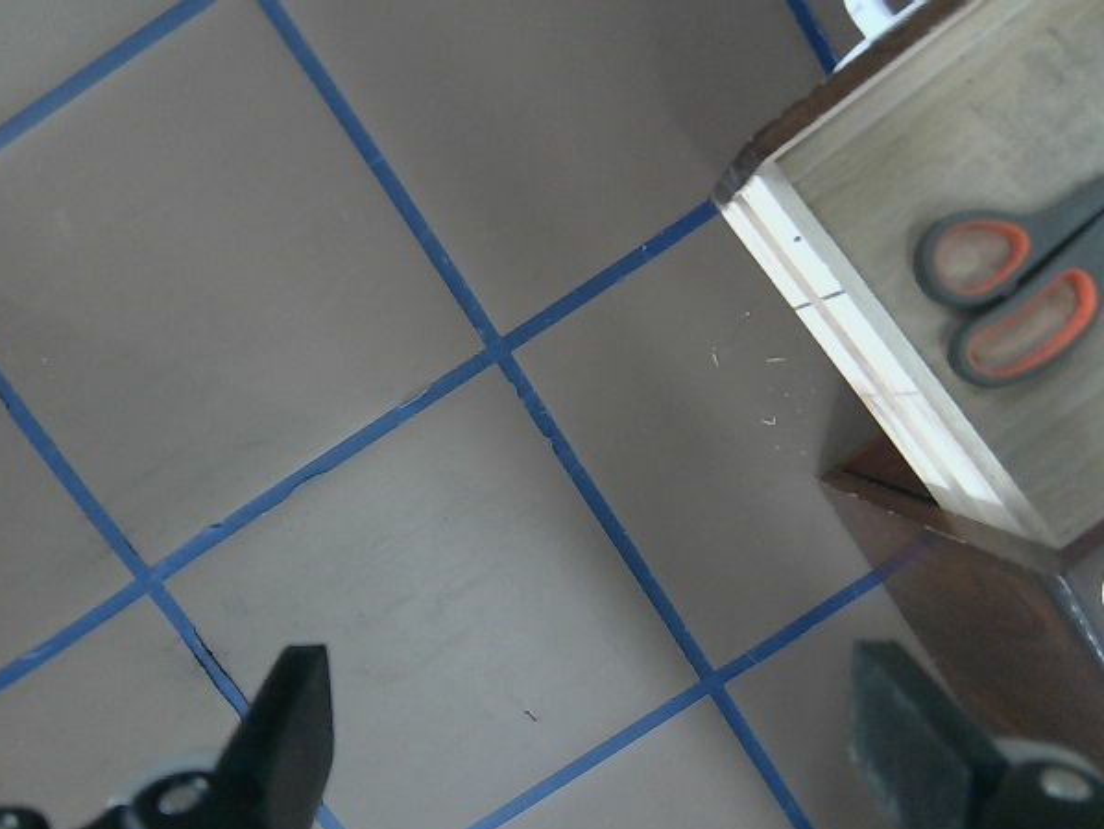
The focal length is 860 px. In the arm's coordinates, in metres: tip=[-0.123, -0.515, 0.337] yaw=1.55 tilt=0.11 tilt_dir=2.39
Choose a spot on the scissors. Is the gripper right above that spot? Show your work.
Scissors: pixel (1032, 266)
Spot straight below the gripper: (520, 436)
Error right in the image ≈ 0.214 m
Error up in the image ≈ 0.082 m
Image right, in the arm's axes = (cos(yaw), sin(yaw)) = (cos(1.55), sin(1.55)) = (0.021, 1.000)
Image up, in the arm's axes = (-sin(yaw), cos(yaw)) = (-1.000, 0.021)
Move = error right × image right + error up × image up = 0.214 × (0.021, 1.000) + 0.082 × (-1.000, 0.021) = (-0.078, 0.216) m
New position = tip + move = (-0.123, -0.515) + (-0.078, 0.216) = (-0.201, -0.299) m
Length of the move = √((-0.078)² + 0.216²) = 0.230 m
Lined up (within 0.02 m)? 0.230 ≥ 0.02, so no
